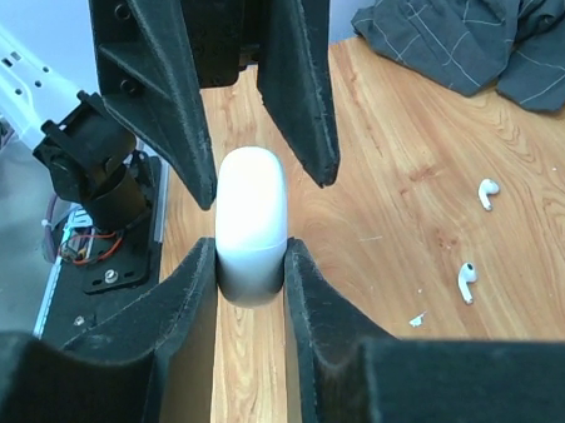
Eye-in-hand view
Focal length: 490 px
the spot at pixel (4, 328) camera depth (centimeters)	49
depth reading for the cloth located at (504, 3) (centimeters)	55
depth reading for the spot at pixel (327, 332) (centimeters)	8
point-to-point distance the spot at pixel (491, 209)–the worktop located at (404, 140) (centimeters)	13
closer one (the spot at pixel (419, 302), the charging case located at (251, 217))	charging case located at (251, 217)
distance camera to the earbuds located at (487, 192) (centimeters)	45
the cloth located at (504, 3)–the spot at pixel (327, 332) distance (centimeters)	59
